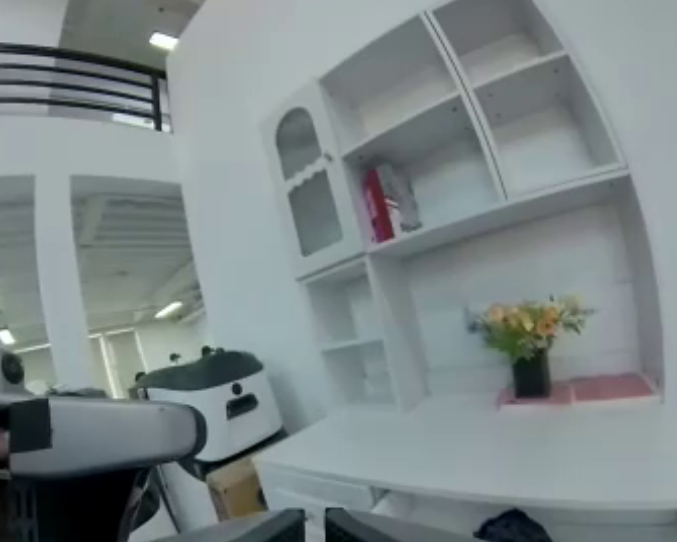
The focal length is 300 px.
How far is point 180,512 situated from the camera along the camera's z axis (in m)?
0.934

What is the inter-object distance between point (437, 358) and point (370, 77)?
102.7cm

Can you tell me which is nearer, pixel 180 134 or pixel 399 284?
pixel 399 284

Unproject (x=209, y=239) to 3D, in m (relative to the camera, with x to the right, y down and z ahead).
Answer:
(-0.802, -0.219, 1.871)

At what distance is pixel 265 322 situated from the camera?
61.12 inches

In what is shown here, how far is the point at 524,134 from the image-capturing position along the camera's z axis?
0.883 meters

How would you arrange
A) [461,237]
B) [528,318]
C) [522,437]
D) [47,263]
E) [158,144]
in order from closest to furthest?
[522,437]
[528,318]
[461,237]
[47,263]
[158,144]

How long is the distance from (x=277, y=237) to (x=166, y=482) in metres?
1.236

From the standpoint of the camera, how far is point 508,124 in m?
0.910

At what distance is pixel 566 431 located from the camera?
485 millimetres

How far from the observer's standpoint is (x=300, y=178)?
1070mm

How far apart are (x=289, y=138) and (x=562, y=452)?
119.6 centimetres

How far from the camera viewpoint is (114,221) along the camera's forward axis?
2212 mm

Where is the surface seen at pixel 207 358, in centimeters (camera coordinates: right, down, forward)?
(-54.2, 34.2, 115.2)

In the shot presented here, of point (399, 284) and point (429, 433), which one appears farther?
point (399, 284)

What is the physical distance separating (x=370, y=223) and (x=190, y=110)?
182.8cm

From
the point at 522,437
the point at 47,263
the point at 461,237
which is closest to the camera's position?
the point at 522,437

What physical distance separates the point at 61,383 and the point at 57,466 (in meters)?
1.686

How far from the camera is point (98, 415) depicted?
0.092 meters

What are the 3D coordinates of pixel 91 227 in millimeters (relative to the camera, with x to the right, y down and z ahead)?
(-1980, -464, 2149)

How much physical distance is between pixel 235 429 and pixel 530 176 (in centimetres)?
137.3

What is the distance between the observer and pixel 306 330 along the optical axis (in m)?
1.381

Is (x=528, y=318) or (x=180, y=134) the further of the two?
(x=180, y=134)
